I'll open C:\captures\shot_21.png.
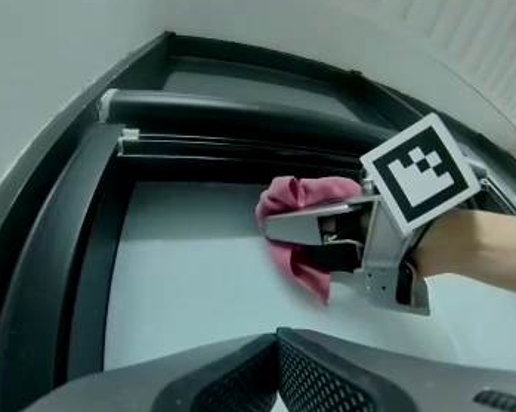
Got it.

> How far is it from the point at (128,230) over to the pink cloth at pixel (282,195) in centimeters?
18.0
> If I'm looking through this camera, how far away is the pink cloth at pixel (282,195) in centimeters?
22.3
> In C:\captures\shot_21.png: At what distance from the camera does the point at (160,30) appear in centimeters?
74.2
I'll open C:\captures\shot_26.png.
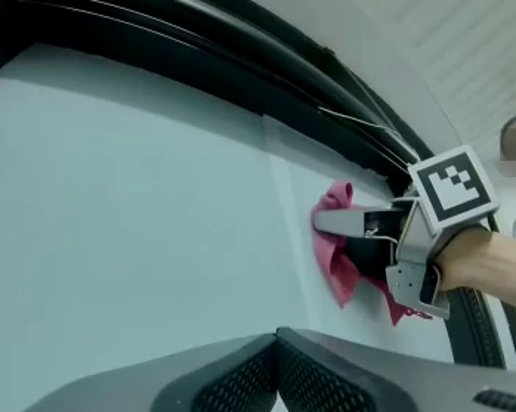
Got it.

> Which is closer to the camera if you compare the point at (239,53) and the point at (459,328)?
point at (239,53)
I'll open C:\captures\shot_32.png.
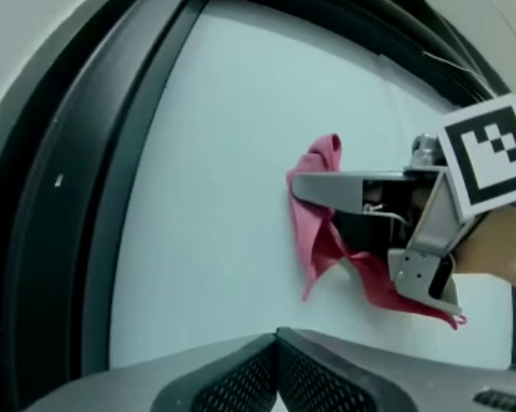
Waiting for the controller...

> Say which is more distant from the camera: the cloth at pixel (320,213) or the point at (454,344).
point at (454,344)
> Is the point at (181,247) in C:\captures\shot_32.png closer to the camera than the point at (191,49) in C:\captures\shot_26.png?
yes
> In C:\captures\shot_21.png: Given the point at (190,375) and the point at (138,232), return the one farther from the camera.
point at (138,232)
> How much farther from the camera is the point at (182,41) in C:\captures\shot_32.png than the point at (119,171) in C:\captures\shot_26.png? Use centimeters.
7.9
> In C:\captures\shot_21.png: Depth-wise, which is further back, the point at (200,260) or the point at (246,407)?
point at (200,260)
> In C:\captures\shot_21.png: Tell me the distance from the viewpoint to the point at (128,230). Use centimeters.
23.8
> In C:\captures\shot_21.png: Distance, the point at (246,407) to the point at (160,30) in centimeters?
110.7
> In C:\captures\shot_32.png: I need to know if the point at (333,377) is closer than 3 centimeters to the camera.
no
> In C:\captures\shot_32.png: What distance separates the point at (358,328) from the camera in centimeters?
20.8
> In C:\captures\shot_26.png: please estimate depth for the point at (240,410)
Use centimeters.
6.8
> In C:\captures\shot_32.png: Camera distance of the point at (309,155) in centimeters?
20.6
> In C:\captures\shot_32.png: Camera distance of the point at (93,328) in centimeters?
11.7
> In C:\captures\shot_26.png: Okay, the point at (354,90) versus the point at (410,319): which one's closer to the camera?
point at (410,319)
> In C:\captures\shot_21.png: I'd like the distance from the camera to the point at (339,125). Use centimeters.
30.3
